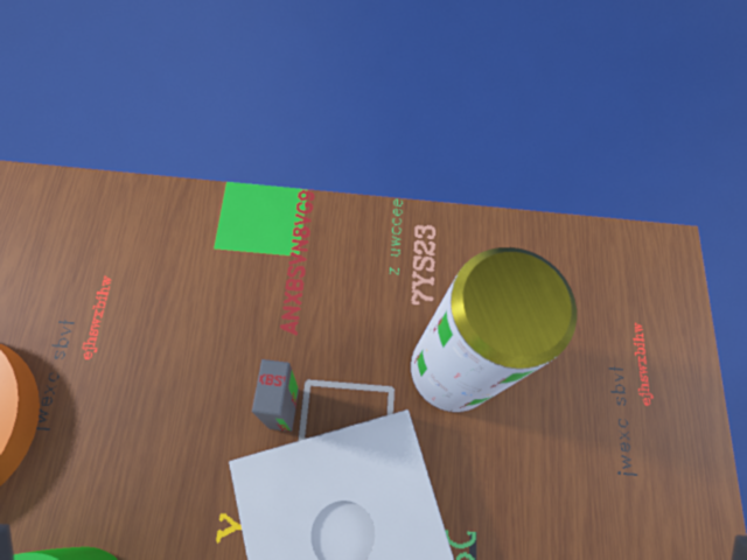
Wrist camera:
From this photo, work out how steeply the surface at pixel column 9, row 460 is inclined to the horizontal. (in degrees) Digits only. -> 90
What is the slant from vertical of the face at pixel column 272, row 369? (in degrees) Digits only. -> 90
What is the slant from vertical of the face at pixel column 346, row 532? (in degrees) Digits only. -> 90
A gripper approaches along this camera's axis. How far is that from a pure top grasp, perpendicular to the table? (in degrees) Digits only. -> 21
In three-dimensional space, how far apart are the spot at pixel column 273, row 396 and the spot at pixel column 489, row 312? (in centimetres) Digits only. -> 11.0
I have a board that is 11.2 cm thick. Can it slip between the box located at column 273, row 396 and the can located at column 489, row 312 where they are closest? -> No.
